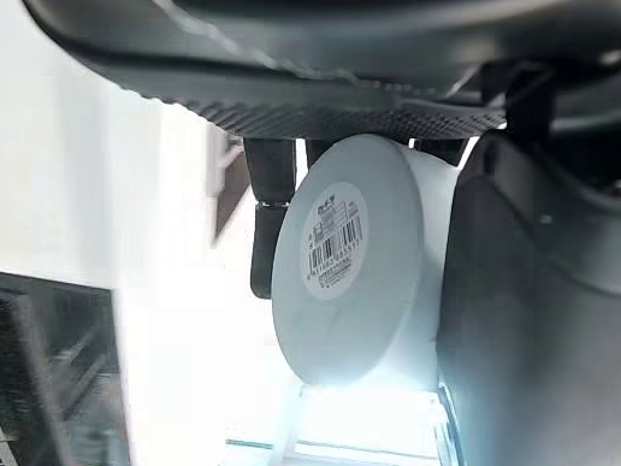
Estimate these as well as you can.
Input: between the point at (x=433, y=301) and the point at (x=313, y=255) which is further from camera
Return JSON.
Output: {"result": "point at (x=313, y=255)"}
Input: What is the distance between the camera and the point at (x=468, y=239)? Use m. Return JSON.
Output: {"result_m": 0.057}
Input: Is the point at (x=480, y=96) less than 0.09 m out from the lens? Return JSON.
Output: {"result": true}
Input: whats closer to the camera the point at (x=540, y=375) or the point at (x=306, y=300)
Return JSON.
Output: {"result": "point at (x=540, y=375)"}
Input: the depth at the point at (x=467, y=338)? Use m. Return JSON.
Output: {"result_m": 0.059}
